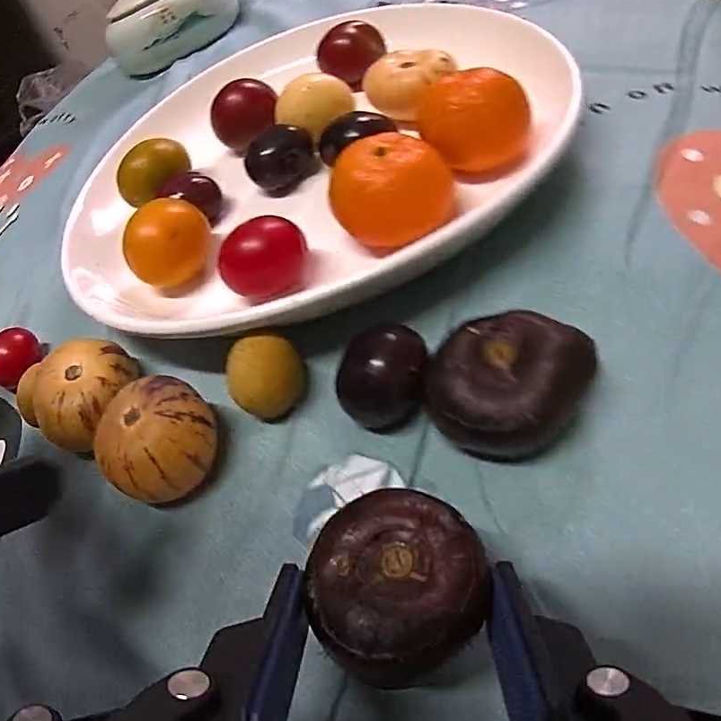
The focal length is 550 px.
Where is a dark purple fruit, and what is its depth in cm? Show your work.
Pixel: (400, 584)
Opposite edges: (322, 643), (468, 524)
Size in the image = sqrt((468 - 322)^2 + (643 - 524)^2) = 188 px
Actual size ≈ 3.9 cm
Depth = focal length * actual size / size in the image = 550 * 3.9 / 188 = 11.4 cm
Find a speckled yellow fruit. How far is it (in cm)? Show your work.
Pixel: (265, 365)
Opposite edges: (266, 334), (266, 419)
Size in the image = 419 - 334 = 85 px
Actual size ≈ 2.7 cm
Depth = focal length * actual size / size in the image = 550 * 2.7 / 85 = 17.5 cm
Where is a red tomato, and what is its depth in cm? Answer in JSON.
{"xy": [15, 348], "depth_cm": 21.7}
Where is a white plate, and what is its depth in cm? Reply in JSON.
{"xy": [479, 37], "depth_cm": 23.3}
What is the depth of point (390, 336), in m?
0.16
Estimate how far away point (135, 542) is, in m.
0.17
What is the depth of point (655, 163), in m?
0.19
